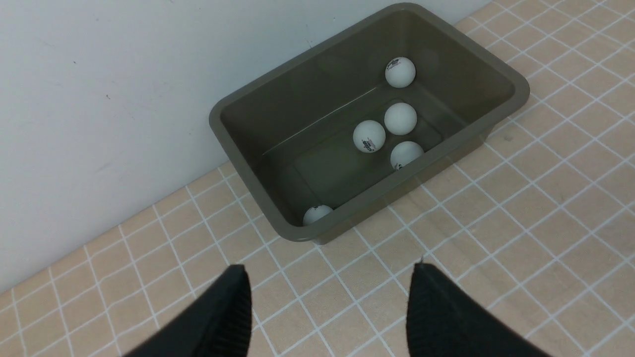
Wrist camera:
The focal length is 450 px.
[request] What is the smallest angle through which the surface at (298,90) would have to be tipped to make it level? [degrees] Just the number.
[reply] 82
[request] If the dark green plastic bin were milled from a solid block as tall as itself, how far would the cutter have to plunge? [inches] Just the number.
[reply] 3.5
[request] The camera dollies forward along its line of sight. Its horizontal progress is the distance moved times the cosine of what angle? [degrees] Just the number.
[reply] 54
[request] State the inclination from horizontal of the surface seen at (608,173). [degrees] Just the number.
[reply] 0
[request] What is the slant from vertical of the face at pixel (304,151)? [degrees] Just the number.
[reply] 90
